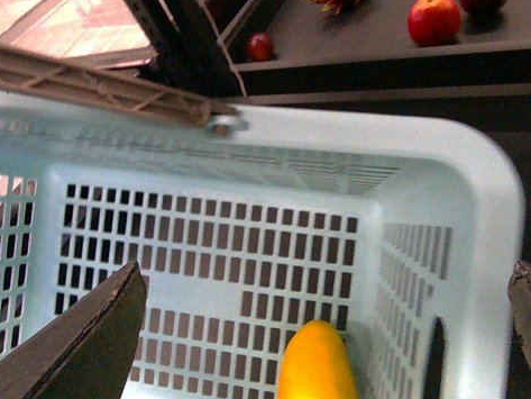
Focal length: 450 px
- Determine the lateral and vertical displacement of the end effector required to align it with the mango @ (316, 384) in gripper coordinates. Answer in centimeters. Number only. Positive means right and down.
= [+1.7, +21.6]
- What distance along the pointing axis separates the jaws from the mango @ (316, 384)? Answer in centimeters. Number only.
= 12.0
